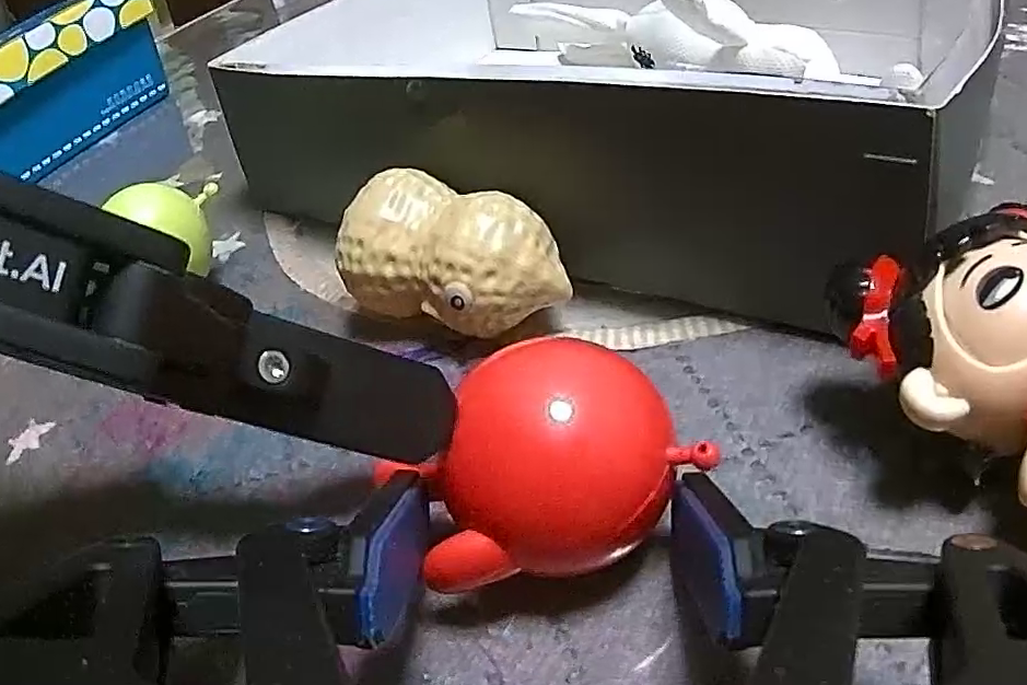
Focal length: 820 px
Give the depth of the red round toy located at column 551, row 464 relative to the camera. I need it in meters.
~0.128 meters.
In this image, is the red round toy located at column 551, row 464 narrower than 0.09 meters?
Yes.
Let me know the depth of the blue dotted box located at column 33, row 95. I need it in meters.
~0.446 meters.
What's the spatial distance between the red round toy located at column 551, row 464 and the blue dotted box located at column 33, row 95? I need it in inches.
~19.2 inches.
